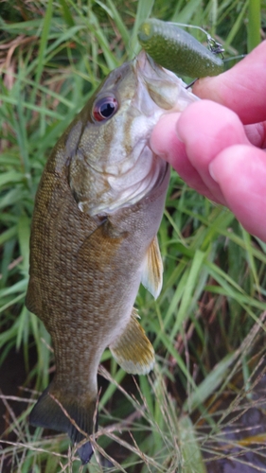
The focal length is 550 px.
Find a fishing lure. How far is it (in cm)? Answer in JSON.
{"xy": [178, 49], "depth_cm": 21.3}
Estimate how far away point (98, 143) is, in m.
0.254
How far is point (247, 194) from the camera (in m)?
0.186
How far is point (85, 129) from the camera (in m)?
0.259
